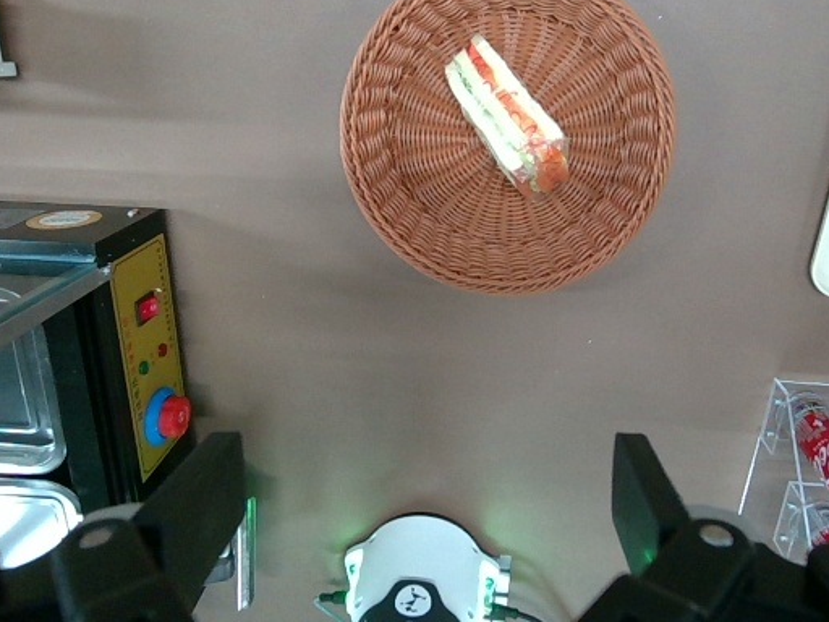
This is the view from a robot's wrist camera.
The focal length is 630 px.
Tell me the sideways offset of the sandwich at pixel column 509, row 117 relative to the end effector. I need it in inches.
Looks like 1.4 inches to the right.

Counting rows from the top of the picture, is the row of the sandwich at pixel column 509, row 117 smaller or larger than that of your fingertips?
The row number is smaller for the sandwich at pixel column 509, row 117.

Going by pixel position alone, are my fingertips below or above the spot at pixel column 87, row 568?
In the shot, the fingertips are above the spot at pixel column 87, row 568.

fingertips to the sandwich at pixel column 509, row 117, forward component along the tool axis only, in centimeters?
Around 35.1 centimeters to go.

